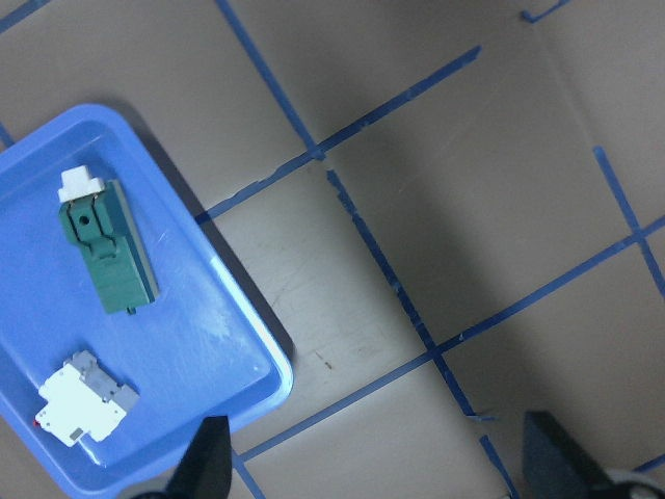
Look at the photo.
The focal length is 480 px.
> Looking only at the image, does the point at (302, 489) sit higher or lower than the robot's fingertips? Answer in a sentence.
The point at (302, 489) is lower in the image.
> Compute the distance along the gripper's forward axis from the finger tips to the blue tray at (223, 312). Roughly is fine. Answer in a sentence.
Along the tool axis, the blue tray at (223, 312) sits beyond the tool tip by 0.31m.
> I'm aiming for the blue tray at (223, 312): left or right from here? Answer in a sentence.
From the hand's current position, the blue tray at (223, 312) is to the left.
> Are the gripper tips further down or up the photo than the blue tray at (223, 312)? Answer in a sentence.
In the photo, the gripper tips appear further down.
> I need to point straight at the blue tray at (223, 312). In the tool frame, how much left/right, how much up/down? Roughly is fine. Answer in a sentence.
To center the blue tray at (223, 312) on the tool axis, the gripper moves 0.13m left and 0.04m down.
